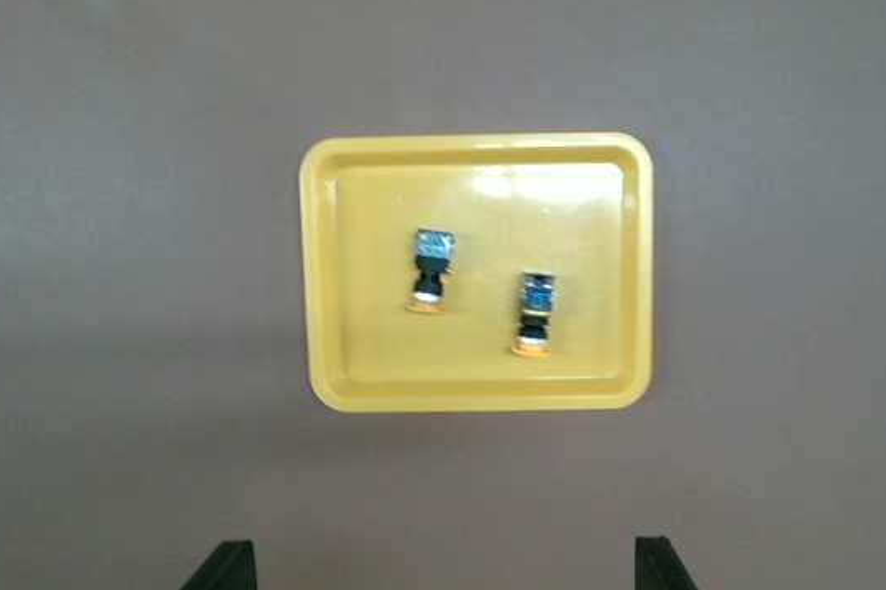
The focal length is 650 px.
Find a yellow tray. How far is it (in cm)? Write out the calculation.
Pixel: (557, 204)
Endpoints: (305, 275), (649, 269)
Size in the image = √((649 − 305)² + (275 − 269)²) = 344 px
Actual size ≈ 33.2 cm
Depth = focal length × actual size / size in the image = 650 × 33.2 / 344 = 62.7 cm
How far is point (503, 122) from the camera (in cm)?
62.7
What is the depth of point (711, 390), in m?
0.65
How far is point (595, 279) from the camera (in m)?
0.64
